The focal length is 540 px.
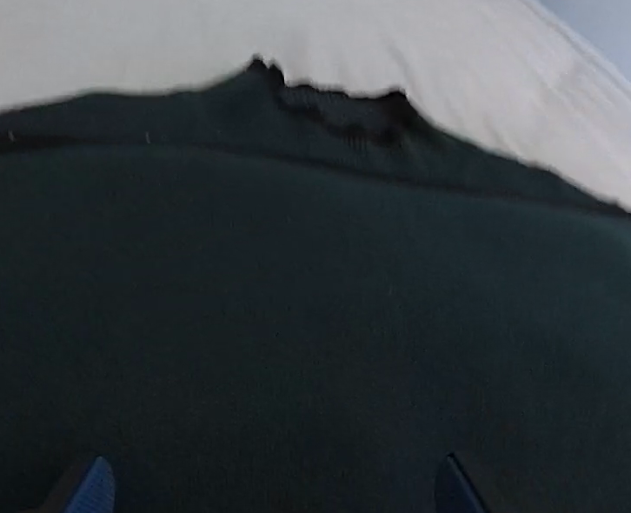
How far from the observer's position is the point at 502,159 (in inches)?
12.61

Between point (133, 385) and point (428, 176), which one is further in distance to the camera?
point (428, 176)

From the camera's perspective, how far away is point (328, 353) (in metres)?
0.18

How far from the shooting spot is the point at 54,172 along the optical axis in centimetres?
18.8

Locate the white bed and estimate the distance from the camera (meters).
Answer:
(97, 0), 0.332 meters

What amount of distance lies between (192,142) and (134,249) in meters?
0.07

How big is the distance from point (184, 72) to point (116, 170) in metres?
0.11

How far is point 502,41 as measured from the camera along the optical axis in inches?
22.28

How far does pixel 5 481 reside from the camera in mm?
109

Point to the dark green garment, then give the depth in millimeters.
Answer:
(254, 374), 160 millimeters

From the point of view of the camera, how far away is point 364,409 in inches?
6.49

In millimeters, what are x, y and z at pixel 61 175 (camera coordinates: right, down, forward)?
(-96, -33, 187)

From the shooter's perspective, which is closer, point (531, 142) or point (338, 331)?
point (338, 331)

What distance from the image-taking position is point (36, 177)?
18.3 cm

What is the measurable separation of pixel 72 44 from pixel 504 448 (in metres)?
0.30

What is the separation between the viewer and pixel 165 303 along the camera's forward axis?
0.550ft

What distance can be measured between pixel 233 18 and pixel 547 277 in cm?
28.0

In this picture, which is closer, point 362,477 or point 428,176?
point 362,477

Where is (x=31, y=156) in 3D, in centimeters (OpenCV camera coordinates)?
(-11.1, -4.2, 18.9)
